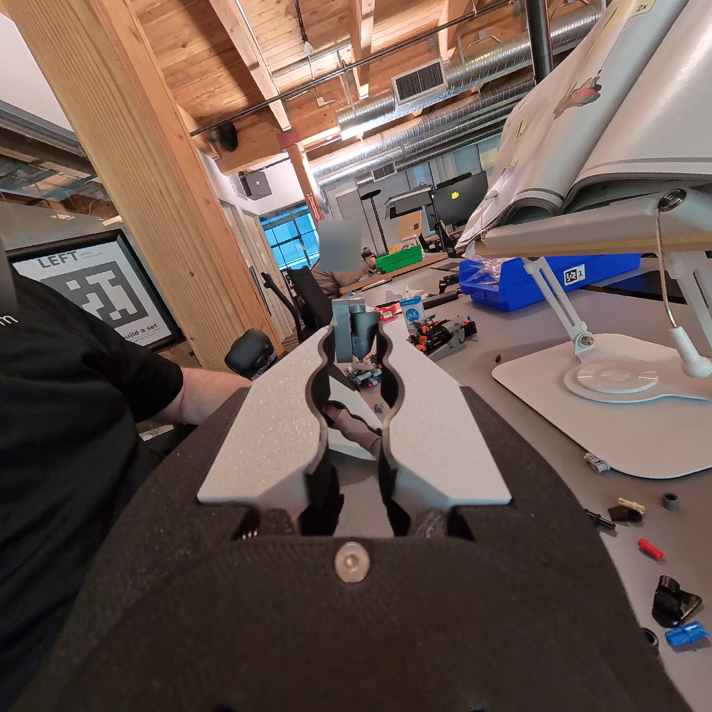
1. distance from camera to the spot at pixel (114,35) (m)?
Approximately 0.583 meters.
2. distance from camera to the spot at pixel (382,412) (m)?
Approximately 0.412 meters.
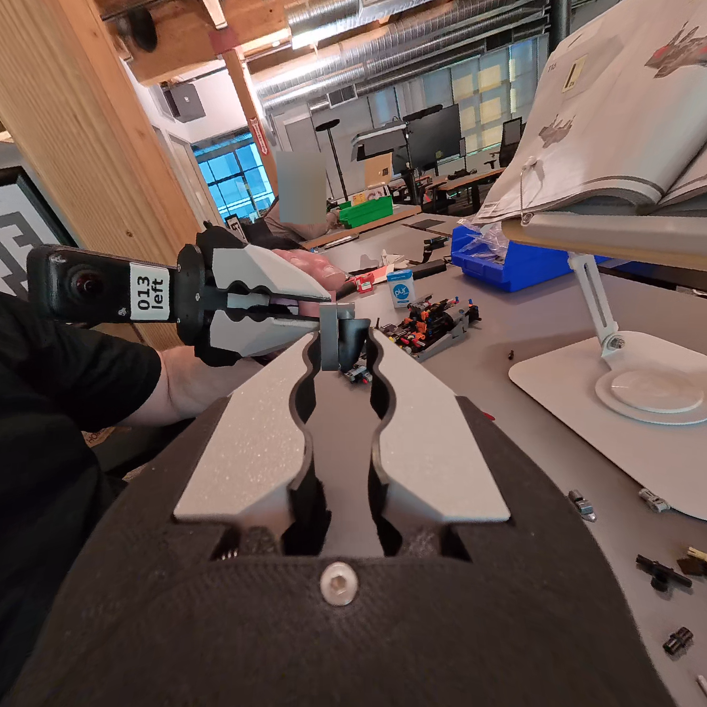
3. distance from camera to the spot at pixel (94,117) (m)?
Approximately 0.526 meters.
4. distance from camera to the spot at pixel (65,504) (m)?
Approximately 0.230 meters.
